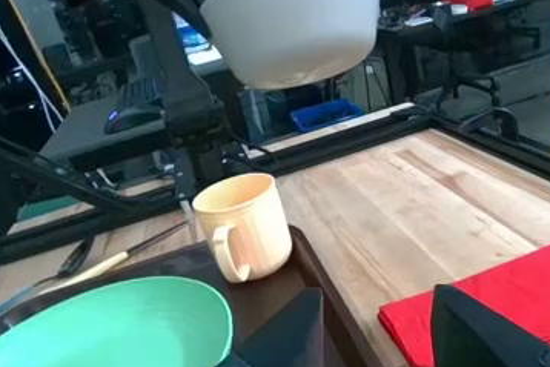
Looking at the green plate seen at (122,344) and the bowl seen at (292,14), the one lying farther from the gripper's fingertips is the green plate.
Along the image's vertical axis, the bowl seen at (292,14) is displaced from the tan mug in this direction: up.
From the tan mug, the jaws are off to the right as seen in the photo.
